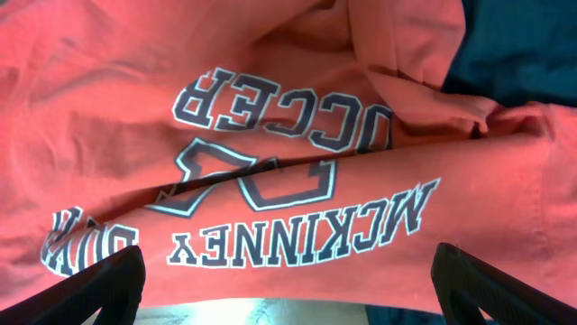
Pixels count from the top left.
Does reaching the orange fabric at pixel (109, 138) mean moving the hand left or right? I'd say left.
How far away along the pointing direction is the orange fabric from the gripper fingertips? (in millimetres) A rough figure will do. Roughly 145 millimeters ahead of the tips.
